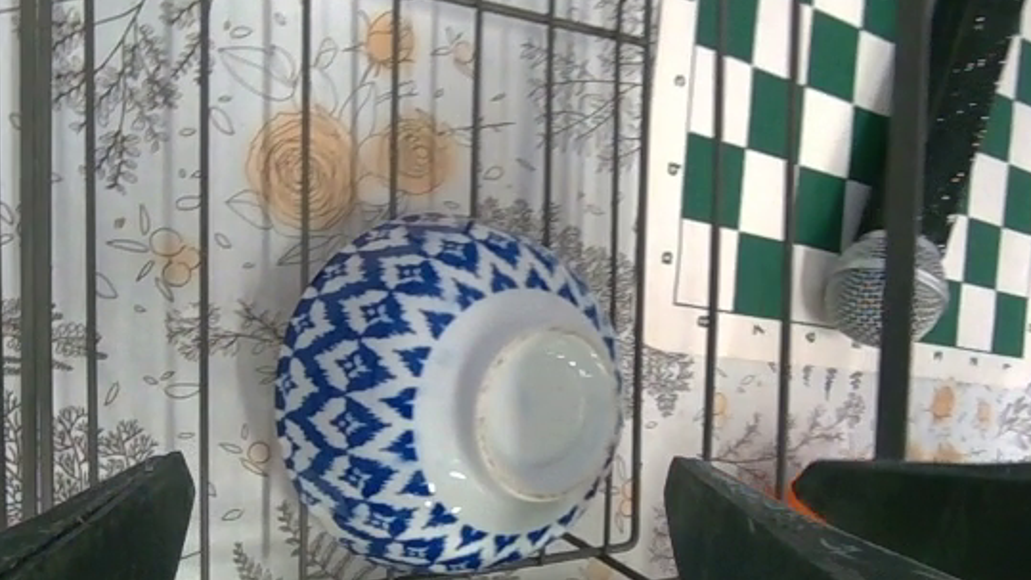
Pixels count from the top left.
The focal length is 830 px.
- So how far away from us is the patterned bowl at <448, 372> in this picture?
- That's 0.217 meters.
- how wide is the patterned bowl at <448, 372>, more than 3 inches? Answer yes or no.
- Yes.
